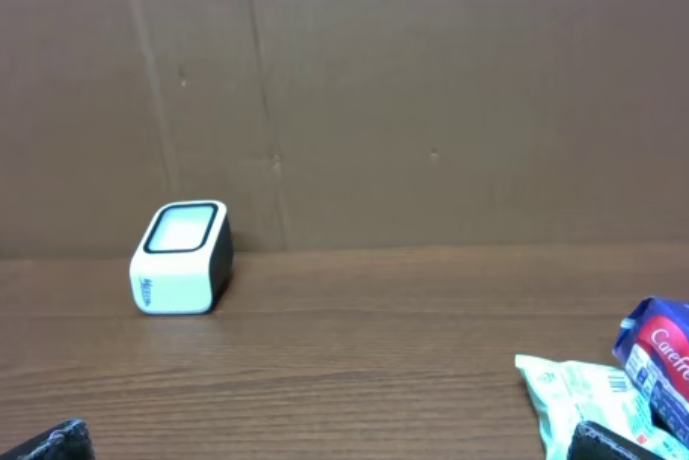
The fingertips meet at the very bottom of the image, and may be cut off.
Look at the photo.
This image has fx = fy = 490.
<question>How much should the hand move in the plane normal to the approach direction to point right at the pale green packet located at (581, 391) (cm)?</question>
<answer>16.8 right, 13.8 down</answer>
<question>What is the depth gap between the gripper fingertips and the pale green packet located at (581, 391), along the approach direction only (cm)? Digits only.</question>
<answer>19.0</answer>
